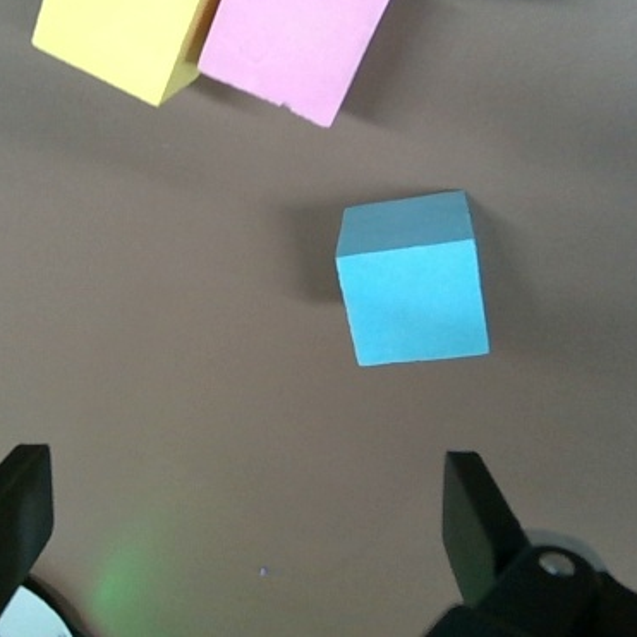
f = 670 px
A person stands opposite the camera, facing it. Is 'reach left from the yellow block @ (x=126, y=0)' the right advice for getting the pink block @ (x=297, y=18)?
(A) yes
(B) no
(A)
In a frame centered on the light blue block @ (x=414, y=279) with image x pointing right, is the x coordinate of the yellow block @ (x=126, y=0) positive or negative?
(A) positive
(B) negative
(B)
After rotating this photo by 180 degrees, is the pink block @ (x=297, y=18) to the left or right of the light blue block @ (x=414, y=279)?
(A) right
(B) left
(A)
